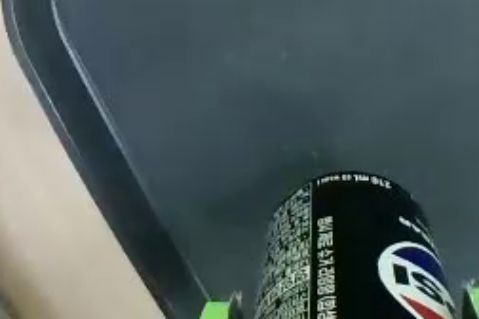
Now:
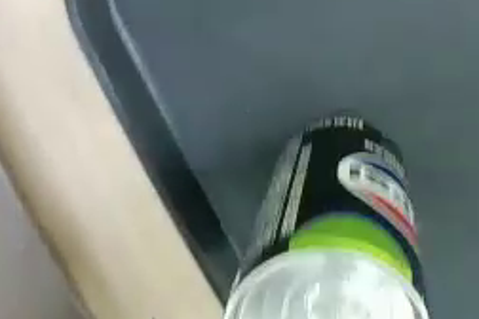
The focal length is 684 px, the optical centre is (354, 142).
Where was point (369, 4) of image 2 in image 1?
[343, 11]
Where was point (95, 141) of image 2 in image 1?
[44, 174]
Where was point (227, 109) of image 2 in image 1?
[188, 133]
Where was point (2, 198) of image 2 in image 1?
out of view
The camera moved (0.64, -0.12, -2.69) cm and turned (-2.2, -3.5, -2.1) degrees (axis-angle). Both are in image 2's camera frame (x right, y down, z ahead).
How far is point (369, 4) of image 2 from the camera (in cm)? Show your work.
Match in image 1: (343, 11)
Lens distortion: small
With the camera's turn undone = (343, 11) rotated by (2.2, 3.5, 2.1) degrees = (390, -16)
Shift in x = 390 − 369 = 21 px
Pixels from centre = 390 − 354 = 36 px
Depth = (focal length × move right − pixels from centre × move ahead) ÷ shift = (684 × 0.64 − 36 × (-2.69)) ÷ 21 = (437.76 − (-96.84)) ÷ 21 = 534.6 ÷ 21 = 25.5 cm
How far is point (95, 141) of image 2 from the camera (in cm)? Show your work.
Match in image 1: (44, 174)
Lens distortion: too large to triangulate
Depth ≈ 27.3 cm
